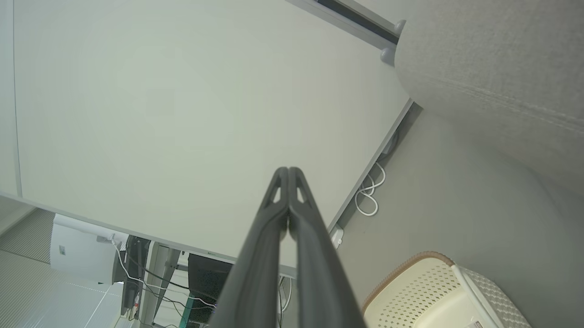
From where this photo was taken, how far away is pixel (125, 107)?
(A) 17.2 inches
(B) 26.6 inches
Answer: B
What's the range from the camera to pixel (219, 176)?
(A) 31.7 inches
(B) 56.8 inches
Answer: A
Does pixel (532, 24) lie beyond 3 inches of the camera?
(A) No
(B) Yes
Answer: B
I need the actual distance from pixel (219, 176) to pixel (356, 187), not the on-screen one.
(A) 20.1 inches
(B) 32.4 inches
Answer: A
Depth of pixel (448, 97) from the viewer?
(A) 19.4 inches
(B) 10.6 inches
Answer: B
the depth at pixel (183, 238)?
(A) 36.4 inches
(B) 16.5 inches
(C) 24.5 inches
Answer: A
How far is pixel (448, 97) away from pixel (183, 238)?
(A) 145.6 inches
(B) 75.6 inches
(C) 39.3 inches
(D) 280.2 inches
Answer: C
